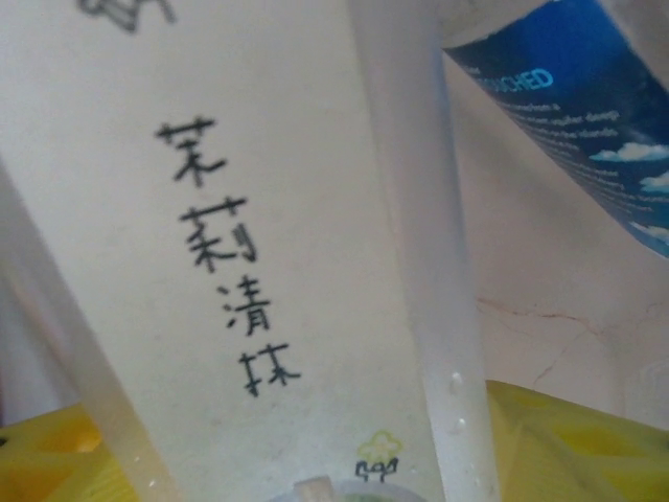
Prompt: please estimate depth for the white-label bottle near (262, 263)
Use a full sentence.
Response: In this image, the depth of the white-label bottle near (262, 263) is roughly 5.3 cm.

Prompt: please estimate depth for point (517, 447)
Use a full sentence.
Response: In this image, the depth of point (517, 447) is roughly 7.0 cm.

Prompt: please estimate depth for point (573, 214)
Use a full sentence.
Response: In this image, the depth of point (573, 214) is roughly 10.7 cm.

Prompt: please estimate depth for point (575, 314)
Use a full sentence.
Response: In this image, the depth of point (575, 314) is roughly 11.9 cm.

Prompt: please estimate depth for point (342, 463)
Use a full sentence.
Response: In this image, the depth of point (342, 463) is roughly 6.9 cm.

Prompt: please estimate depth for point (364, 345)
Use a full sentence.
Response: In this image, the depth of point (364, 345) is roughly 6.1 cm.

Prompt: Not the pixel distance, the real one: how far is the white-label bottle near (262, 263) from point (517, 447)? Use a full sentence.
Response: Taking depth into account, the white-label bottle near (262, 263) and point (517, 447) are 5.5 cm apart.

